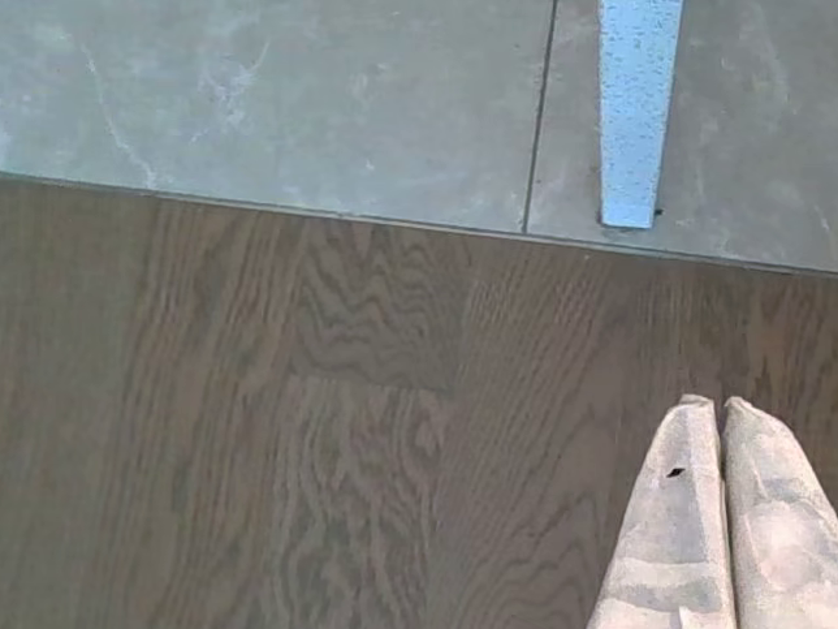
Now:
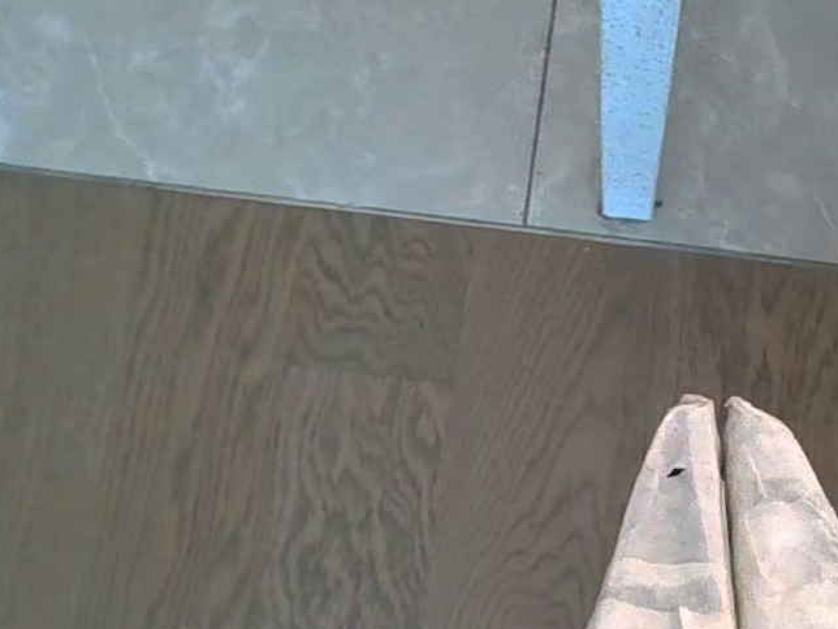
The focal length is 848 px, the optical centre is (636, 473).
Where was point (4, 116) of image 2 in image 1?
[3, 125]
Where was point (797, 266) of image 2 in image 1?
[796, 274]
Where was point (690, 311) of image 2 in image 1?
[690, 320]
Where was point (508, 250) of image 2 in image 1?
[507, 259]
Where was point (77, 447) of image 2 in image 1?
[76, 456]
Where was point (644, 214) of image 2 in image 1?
[644, 222]
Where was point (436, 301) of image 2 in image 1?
[436, 310]
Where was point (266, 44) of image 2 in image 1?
[265, 53]
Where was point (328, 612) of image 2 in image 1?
[328, 621]
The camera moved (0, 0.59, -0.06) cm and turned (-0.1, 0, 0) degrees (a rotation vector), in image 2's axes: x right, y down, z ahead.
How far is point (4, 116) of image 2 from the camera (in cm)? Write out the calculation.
Match in image 1: (3, 125)
Lens distortion: small
Without the rotation = (3, 125) rotated by (0.1, 0, 0) degrees = (3, 123)
Disparity in y = 123 - 116 = 7 px, too small to triangulate
Estimated depth: about 67.9 cm
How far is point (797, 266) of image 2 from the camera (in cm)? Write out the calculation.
Match in image 1: (796, 274)
Lens distortion: small
Without the rotation = (796, 274) rotated by (0.1, 0, 0) degrees = (796, 272)
Disparity in y = 272 - 266 = 6 px, too small to triangulate
Estimated depth: about 69.5 cm
